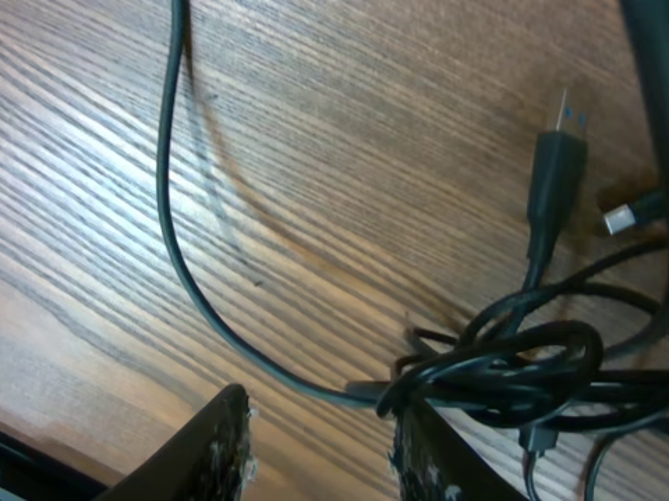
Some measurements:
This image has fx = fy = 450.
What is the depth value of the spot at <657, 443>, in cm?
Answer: 18.5 cm.
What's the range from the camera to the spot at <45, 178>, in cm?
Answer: 18.3 cm.
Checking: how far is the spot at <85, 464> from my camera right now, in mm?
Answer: 271 mm.
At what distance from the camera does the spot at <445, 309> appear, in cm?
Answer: 17.5 cm.
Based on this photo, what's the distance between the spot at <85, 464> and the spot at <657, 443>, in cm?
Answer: 30.1 cm.
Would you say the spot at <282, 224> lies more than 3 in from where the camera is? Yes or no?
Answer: Yes.
